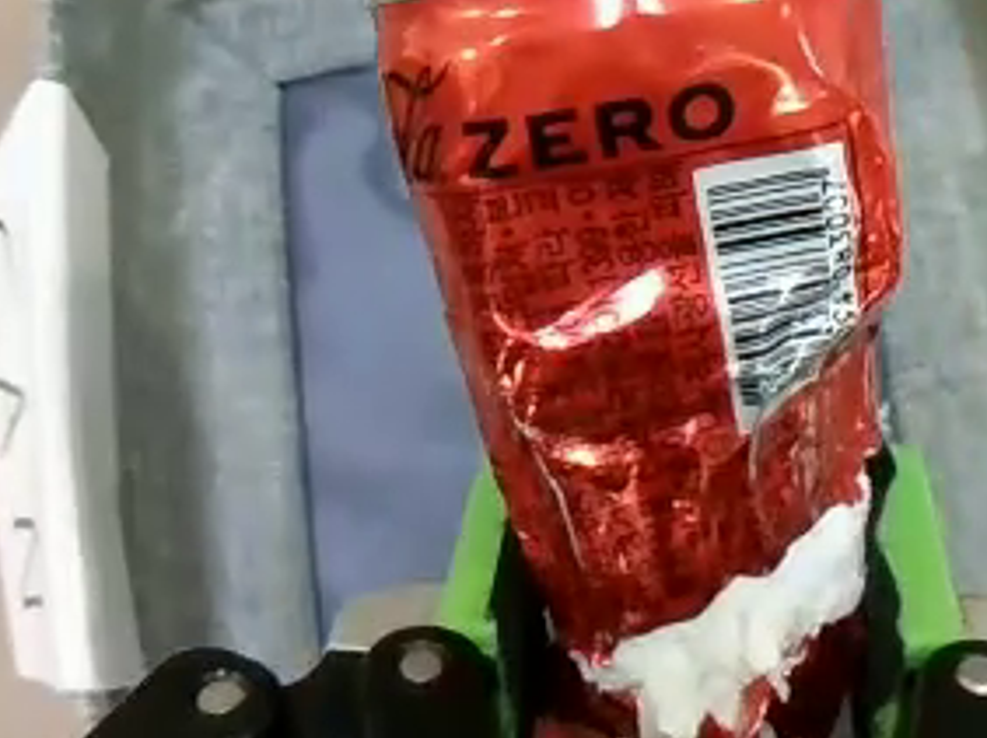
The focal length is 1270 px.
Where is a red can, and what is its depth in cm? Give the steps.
Location: (645, 110)
Edge pixels: (450, 324), (900, 237)
Apparent size = √((900 − 450)² + (324 − 237)²) = 458 px
Real size ≈ 4.1 cm
Depth = focal length × real size / apparent size = 1270 × 4.1 / 458 = 11.4 cm
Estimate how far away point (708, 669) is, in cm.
11.7
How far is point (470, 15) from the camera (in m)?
0.103
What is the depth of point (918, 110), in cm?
33.0
